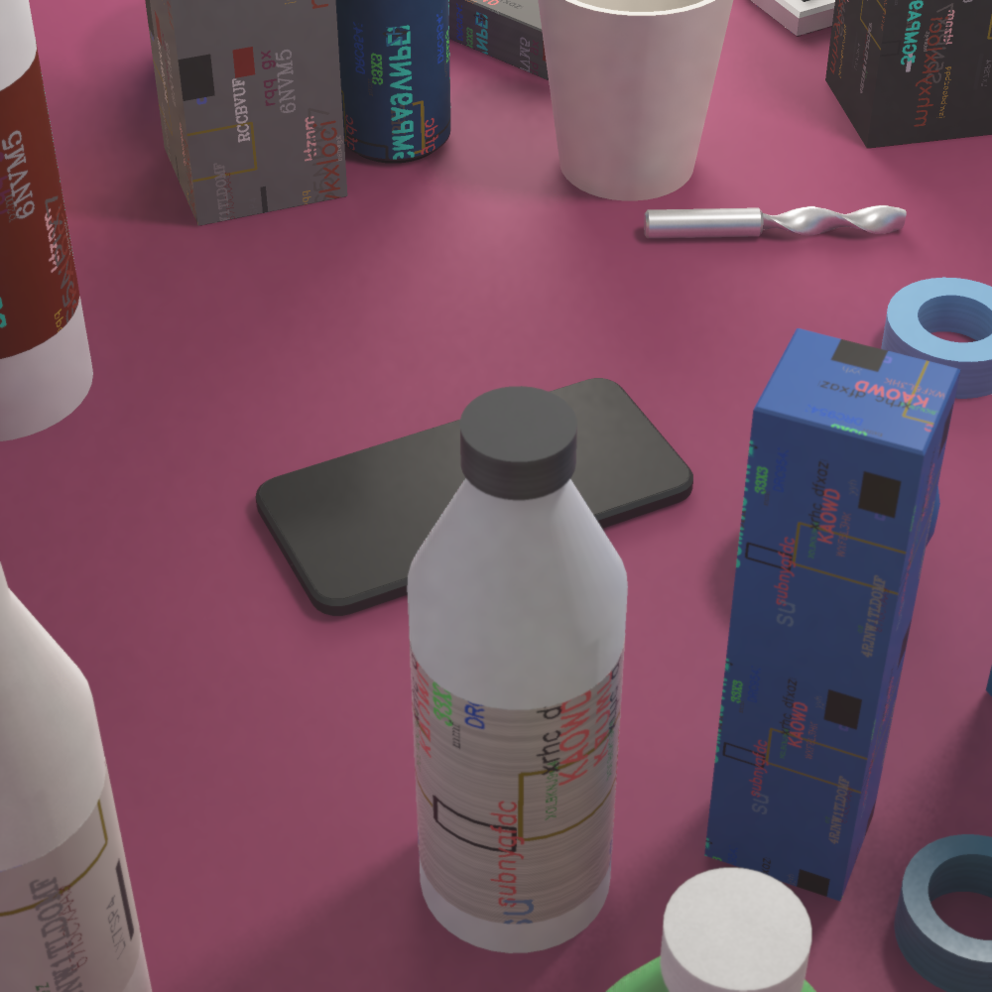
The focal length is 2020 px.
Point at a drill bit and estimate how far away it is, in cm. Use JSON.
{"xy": [762, 221], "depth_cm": 89.1}
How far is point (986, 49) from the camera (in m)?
0.927
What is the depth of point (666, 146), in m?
0.900
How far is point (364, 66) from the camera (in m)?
0.907
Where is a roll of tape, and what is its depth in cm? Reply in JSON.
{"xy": [949, 314], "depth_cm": 84.2}
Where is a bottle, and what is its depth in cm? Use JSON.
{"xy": [516, 684], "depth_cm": 53.7}
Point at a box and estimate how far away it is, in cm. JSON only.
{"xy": [823, 603], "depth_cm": 55.3}
